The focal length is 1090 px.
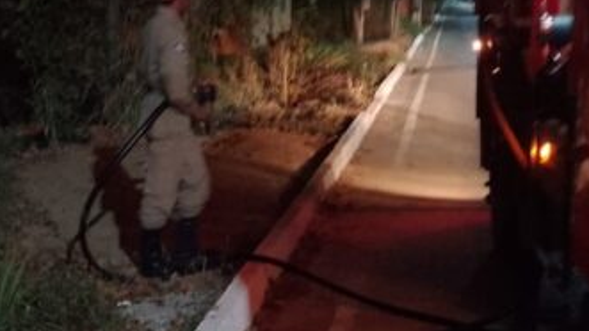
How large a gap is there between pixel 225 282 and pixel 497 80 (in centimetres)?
234

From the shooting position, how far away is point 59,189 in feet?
28.9

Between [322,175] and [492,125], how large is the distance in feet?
7.76

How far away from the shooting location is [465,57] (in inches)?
1044

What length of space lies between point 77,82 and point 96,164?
5.07ft

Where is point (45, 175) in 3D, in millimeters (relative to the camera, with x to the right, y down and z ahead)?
(-2156, 86, 9268)

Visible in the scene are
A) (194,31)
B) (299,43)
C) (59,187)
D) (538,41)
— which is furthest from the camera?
(299,43)

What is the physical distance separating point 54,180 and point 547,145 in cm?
495

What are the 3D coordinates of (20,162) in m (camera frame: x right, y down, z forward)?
(-2.46, -0.02, 9.60)

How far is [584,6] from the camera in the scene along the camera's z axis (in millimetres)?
4808

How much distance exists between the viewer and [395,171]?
11261mm

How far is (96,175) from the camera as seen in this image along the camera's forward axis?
925 cm

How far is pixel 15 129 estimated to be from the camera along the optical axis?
10.7m

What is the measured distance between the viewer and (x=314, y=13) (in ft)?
68.1

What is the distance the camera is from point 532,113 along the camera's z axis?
19.6 feet

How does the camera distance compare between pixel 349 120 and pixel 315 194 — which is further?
pixel 349 120

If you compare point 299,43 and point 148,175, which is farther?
point 299,43

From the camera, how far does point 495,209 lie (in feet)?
25.2

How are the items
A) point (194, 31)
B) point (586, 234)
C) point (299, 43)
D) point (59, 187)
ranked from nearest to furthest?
point (586, 234) < point (59, 187) < point (194, 31) < point (299, 43)

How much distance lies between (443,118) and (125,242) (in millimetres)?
8608

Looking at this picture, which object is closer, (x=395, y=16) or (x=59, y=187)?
(x=59, y=187)

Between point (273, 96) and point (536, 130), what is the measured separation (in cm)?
884

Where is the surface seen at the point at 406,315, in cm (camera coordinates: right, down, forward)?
(63, 86, 633)
